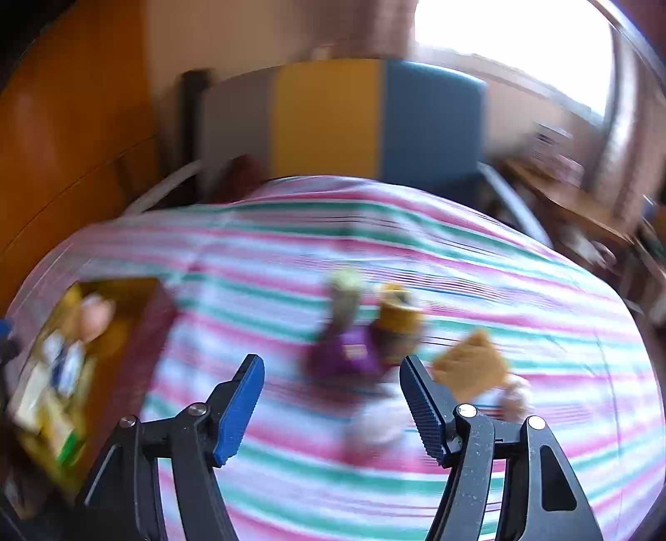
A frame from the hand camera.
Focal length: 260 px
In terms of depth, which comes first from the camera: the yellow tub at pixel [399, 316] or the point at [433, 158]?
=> yellow tub at pixel [399, 316]
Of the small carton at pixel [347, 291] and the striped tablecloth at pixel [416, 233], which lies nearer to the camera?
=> small carton
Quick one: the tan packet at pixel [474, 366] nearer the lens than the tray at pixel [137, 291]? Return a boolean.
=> True
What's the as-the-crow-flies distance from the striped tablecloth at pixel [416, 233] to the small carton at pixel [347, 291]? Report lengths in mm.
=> 200
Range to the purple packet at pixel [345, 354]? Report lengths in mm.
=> 217
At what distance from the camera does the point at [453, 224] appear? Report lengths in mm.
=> 376
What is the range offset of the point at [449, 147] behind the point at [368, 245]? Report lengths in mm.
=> 326
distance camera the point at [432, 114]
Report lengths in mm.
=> 645
